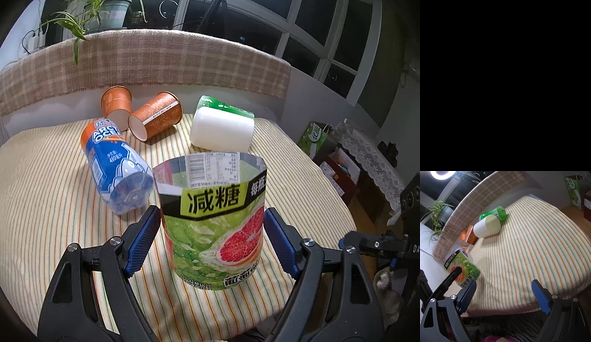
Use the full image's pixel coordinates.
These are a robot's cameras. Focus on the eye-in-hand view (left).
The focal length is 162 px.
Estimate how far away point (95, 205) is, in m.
0.16
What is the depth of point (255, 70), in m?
0.40
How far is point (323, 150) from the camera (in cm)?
65.4
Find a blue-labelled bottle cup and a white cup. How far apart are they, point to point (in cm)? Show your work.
Blue-labelled bottle cup: pixel (116, 168), depth ≈ 13.7 cm
White cup: pixel (223, 130), depth ≈ 25.0 cm
Difference in the image plane ≈ 12.6 cm
Depth difference = 25.0 - 13.7 = 11.3 cm
Straight-line distance = sqrt(difference in the image plane^2 + depth difference^2) = sqrt(12.6^2 + 11.3^2) = 16.9 cm
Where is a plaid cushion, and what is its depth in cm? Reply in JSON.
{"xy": [158, 60], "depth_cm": 29.6}
